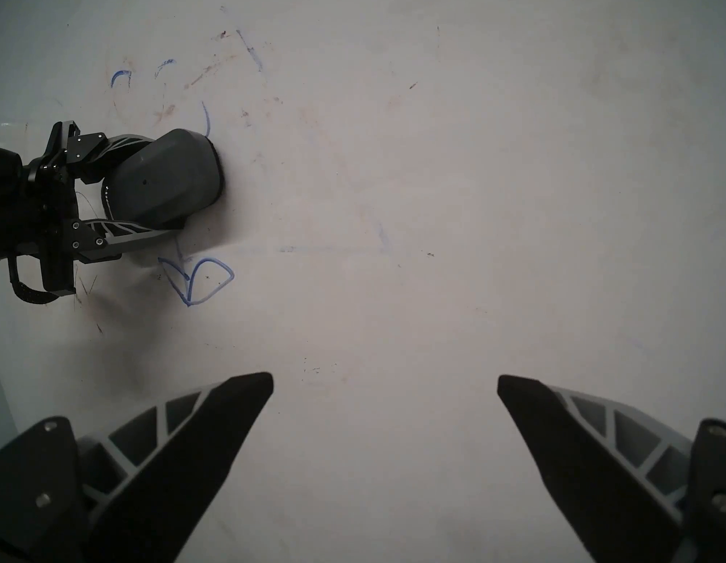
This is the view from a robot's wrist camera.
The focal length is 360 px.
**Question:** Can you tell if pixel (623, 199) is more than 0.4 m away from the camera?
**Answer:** no

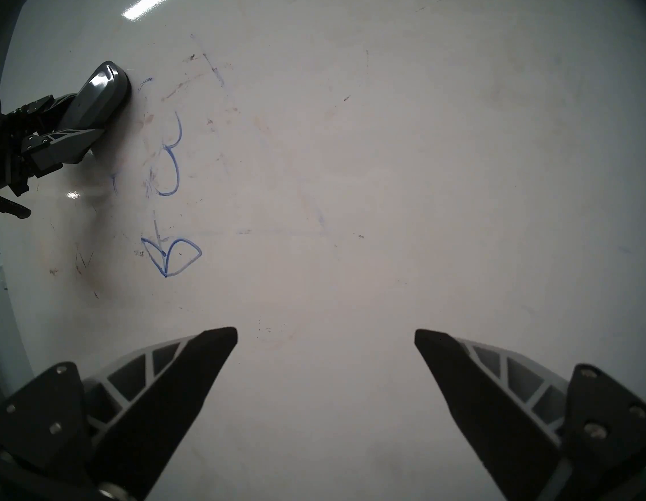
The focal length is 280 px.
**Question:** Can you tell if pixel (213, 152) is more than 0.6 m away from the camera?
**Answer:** no

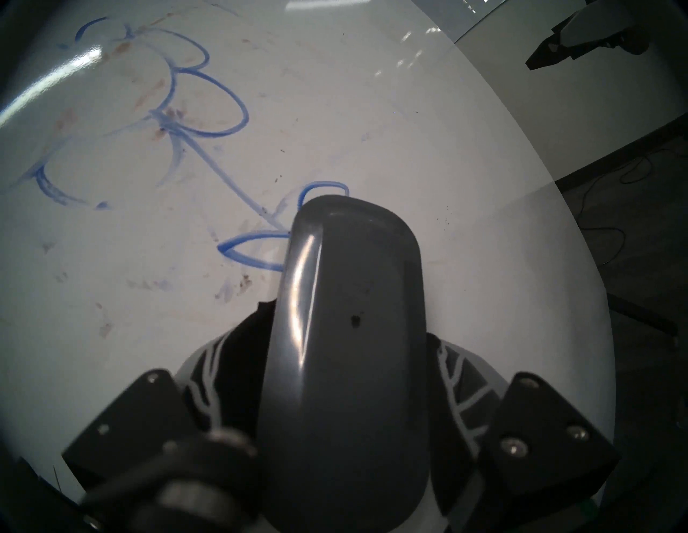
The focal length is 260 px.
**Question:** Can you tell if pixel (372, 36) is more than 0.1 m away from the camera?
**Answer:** yes

